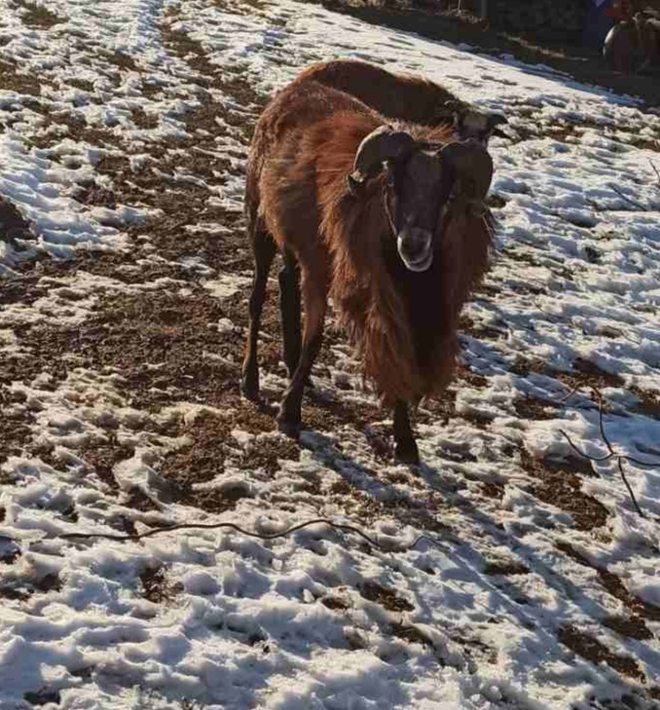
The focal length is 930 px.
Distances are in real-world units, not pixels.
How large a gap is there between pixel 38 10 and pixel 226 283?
10353mm

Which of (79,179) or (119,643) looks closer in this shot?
(119,643)

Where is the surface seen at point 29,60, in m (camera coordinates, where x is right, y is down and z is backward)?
(-4.02, -3.94, -12.39)

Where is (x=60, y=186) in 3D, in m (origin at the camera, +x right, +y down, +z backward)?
(-2.51, -1.57, -8.64)

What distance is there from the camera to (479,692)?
3816 millimetres

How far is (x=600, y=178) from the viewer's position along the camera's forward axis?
11.2m

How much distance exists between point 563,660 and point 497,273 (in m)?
4.92

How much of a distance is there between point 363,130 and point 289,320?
135 cm

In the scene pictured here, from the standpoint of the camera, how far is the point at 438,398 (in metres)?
6.02

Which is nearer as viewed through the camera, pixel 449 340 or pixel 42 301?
pixel 449 340

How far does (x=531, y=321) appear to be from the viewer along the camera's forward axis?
299 inches

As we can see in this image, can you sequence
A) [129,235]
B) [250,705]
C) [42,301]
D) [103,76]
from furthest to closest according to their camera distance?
1. [103,76]
2. [129,235]
3. [42,301]
4. [250,705]

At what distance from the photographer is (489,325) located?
24.3 ft

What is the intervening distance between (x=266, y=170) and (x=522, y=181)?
5.55 meters

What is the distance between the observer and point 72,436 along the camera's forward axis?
5113mm

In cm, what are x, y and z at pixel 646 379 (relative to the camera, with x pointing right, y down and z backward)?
(234, 18, -682)

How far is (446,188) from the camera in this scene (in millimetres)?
4598

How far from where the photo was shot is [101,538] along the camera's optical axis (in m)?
4.32

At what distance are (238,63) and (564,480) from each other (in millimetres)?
10469

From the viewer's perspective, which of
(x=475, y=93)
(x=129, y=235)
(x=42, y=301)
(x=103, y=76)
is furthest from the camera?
(x=475, y=93)

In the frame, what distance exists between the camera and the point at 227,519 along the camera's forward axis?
465 cm

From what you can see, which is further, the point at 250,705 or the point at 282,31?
the point at 282,31

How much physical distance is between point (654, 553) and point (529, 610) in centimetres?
93
